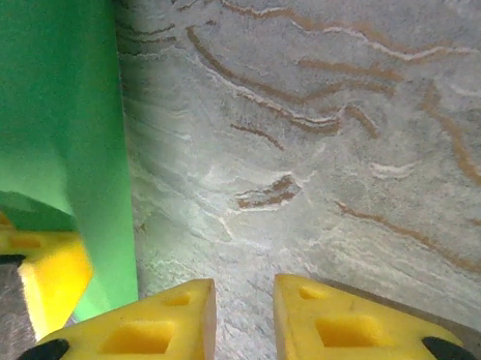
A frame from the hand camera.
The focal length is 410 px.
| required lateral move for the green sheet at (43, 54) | left |
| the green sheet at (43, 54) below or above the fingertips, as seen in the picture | above |
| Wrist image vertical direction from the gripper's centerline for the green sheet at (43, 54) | up |
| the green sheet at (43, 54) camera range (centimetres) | 12 |
